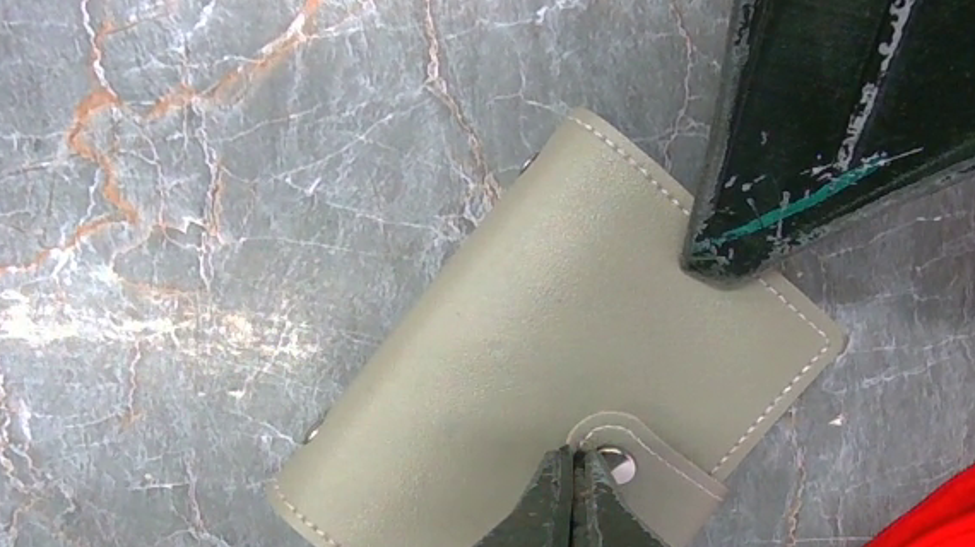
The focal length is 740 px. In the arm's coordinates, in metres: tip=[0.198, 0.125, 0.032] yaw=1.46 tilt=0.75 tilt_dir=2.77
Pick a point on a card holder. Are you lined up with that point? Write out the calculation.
Card holder: pixel (565, 342)
Going straight down, the gripper lands at: (546, 430)
Gap right in the picture ≈ 0.000 m
Gap up in the picture ≈ 0.023 m
Picture right, in the arm's axes = (cos(yaw), sin(yaw)) = (cos(1.46), sin(1.46)) = (0.111, 0.994)
Picture up, in the arm's axes = (-sin(yaw), cos(yaw)) = (-0.994, 0.111)
Move = gap right * picture right + gap up * picture up = 0.000 * (0.111, 0.994) + 0.023 * (-0.994, 0.111) = (-0.023, 0.003) m
Goal = tip + move = (0.198, 0.125) + (-0.023, 0.003) = (0.175, 0.128) m
Distance to move = sqrt((-0.023)^2 + 0.003^2) = 0.023 m
Lined up (within 0.02 m)? 0.023 >= 0.02, so no
